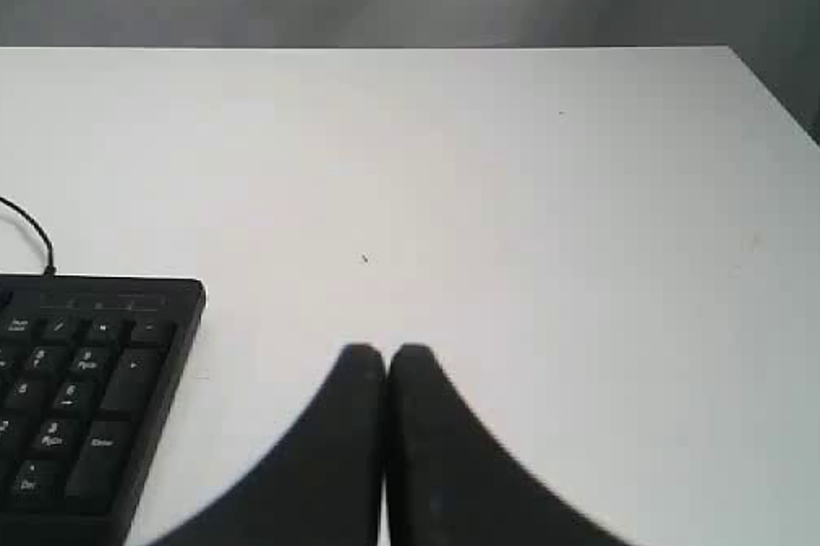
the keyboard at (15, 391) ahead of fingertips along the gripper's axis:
0.18 metres.
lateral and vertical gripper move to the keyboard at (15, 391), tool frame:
Left 0.14 metres, down 0.10 metres.
